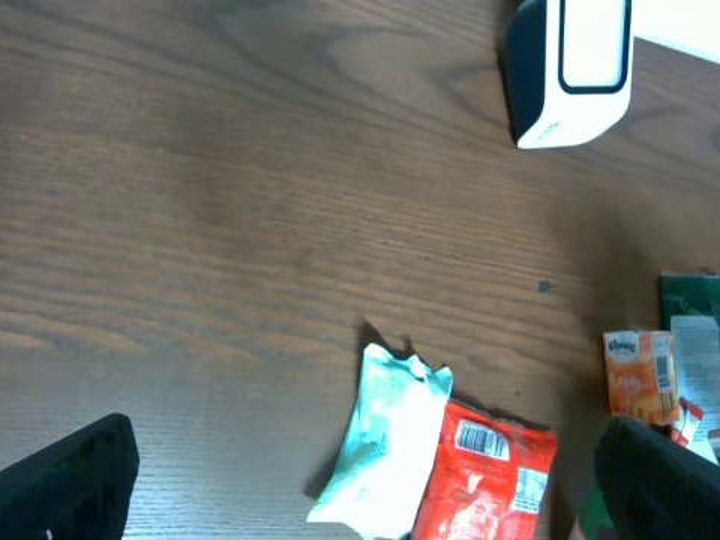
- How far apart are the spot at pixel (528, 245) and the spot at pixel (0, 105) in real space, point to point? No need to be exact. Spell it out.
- forty-one centimetres
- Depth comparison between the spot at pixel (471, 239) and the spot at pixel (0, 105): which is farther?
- the spot at pixel (471, 239)
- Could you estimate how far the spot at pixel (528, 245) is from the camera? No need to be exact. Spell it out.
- forty-three centimetres
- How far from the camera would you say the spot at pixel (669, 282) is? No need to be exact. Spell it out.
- forty-seven centimetres
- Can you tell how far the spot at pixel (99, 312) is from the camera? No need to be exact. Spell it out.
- thirty-two centimetres
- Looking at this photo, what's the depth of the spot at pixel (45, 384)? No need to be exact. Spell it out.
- thirty-one centimetres
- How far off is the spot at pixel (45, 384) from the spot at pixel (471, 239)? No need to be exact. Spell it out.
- thirty-three centimetres
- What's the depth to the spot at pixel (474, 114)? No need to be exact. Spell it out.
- forty-three centimetres
